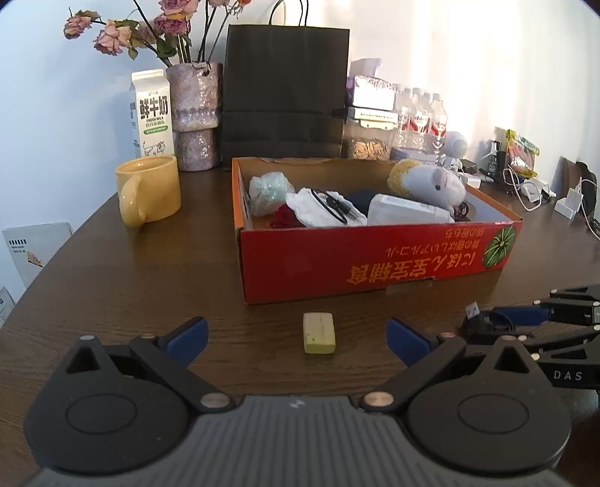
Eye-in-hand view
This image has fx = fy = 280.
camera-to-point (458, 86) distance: 62.1 cm.
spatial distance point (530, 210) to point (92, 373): 81.8 cm.
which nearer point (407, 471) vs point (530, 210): Point (407, 471).
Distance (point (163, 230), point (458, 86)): 84.3 cm.
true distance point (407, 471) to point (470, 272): 30.2 cm.
